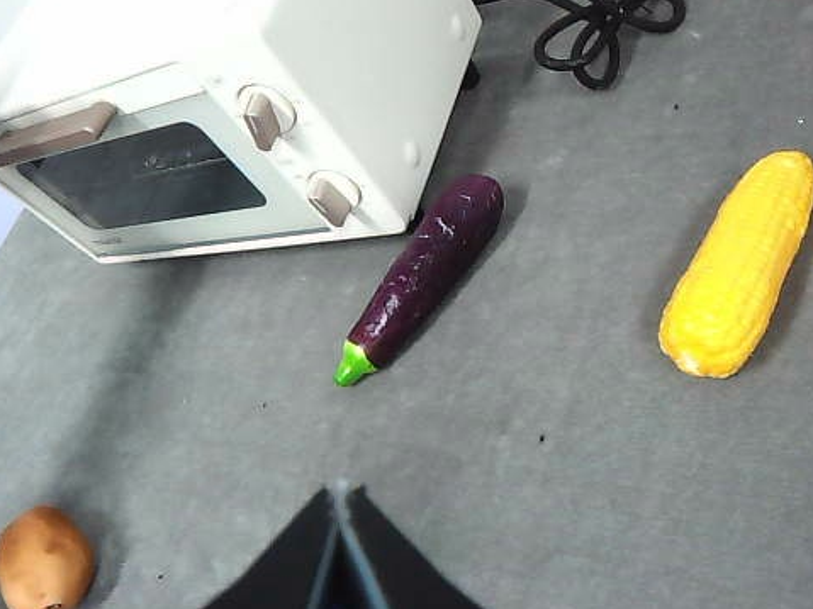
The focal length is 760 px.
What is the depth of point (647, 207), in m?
0.461
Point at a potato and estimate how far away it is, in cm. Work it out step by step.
Pixel: (46, 565)
Opposite edges: (9, 525), (75, 608)
Size in pixels = sqrt((75 - 9)^2 + (608 - 525)^2) = 106 px
Real size: about 7.7 cm
Distance from the camera = focal length * real size / size in pixels = 760 * 7.7 / 106 = 55.2 cm
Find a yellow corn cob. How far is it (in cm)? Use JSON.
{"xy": [740, 262], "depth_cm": 36.6}
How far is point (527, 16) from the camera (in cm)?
62.2
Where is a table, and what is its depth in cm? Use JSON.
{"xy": [216, 445], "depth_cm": 56.0}
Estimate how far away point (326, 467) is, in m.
0.492
